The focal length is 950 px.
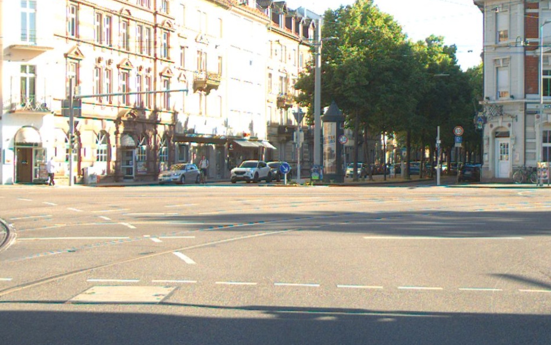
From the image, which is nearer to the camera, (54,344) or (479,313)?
(54,344)

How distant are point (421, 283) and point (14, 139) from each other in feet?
166

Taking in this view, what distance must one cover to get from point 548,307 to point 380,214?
13.1 m

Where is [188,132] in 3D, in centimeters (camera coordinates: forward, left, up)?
(7913, 721, 314)

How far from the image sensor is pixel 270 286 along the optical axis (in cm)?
1058

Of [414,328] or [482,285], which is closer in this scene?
[414,328]

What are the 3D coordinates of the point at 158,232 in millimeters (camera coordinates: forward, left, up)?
(17493, 2135, -1041)

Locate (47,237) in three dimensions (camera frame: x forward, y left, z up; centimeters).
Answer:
(1634, 387, -106)

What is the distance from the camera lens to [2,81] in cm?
5804

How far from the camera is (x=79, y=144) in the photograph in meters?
63.3

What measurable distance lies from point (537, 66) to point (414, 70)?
14.0m

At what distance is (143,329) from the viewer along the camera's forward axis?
7968 millimetres

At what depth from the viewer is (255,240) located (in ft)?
51.9

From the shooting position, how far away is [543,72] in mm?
57814

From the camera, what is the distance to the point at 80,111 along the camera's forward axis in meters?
58.8

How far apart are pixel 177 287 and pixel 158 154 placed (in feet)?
211

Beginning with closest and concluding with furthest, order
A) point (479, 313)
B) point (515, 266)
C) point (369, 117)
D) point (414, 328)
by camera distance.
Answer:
point (414, 328), point (479, 313), point (515, 266), point (369, 117)

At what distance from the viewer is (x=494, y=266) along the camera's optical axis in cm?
1266

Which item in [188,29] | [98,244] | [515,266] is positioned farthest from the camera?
[188,29]

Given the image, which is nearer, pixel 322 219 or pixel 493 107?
pixel 322 219

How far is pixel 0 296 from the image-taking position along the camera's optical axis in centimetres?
977

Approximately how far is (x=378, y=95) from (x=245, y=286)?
62.6 m

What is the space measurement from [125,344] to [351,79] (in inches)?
2332
